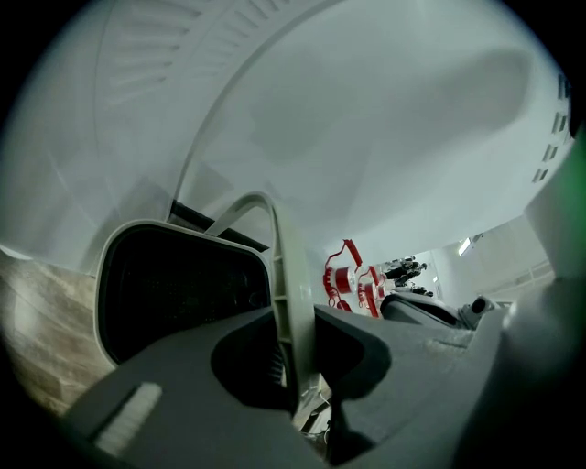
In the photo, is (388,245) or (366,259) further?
(366,259)

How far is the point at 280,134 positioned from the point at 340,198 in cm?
21.9

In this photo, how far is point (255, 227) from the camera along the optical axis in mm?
502

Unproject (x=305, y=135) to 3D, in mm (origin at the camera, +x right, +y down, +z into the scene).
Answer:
(20, -186, 222)

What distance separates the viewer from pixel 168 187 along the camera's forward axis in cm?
25.5

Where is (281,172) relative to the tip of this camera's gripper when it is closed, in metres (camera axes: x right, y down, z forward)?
(-0.038, -0.198, 0.189)

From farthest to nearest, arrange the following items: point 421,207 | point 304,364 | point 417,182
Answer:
point 421,207, point 417,182, point 304,364

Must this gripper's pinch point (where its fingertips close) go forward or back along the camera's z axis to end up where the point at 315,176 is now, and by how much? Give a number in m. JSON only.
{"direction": "forward", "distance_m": 0.193}

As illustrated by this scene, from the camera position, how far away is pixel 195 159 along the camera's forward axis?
259mm

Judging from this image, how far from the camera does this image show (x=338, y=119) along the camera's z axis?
0.627 feet

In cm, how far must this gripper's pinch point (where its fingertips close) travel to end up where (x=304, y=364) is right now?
5.0

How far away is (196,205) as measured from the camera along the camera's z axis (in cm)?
39.7

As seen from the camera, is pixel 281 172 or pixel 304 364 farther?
pixel 281 172

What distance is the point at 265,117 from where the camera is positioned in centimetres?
19.5

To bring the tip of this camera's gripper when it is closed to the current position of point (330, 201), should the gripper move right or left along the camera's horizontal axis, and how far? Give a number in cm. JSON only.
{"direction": "right", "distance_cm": 9.3}

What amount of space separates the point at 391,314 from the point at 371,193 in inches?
12.29

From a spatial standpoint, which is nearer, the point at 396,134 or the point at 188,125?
the point at 188,125

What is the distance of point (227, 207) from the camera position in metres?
0.409

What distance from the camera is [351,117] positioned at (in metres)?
0.185

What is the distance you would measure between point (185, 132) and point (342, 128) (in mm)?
268

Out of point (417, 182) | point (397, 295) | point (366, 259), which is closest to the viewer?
point (397, 295)

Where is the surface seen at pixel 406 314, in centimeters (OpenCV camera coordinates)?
(9.8, 6.9, 9.2)

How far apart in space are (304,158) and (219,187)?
238 mm

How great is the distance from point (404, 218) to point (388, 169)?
0.229 m

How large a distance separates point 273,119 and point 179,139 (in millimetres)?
162

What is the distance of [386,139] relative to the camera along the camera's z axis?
0.676ft

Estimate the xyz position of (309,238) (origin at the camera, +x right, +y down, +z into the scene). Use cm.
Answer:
(6.2, 1.2, 55.3)
